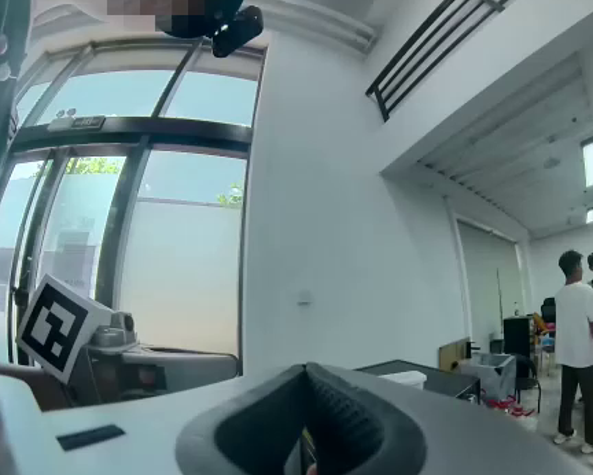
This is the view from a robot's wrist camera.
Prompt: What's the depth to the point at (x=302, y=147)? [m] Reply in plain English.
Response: From where the picture was taken, the point at (x=302, y=147) is about 1.632 meters away.

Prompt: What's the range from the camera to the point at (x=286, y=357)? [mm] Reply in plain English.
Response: The camera is separated from the point at (x=286, y=357) by 1087 millimeters.

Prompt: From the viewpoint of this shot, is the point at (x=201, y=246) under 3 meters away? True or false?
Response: true

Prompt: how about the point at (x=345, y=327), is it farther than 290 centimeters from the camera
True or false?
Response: false

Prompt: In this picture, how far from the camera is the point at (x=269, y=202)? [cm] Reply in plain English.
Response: The point at (x=269, y=202) is at a depth of 137.9 centimeters.

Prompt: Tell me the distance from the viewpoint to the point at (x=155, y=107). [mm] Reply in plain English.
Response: The distance from the camera to the point at (x=155, y=107) is 1573 millimeters.

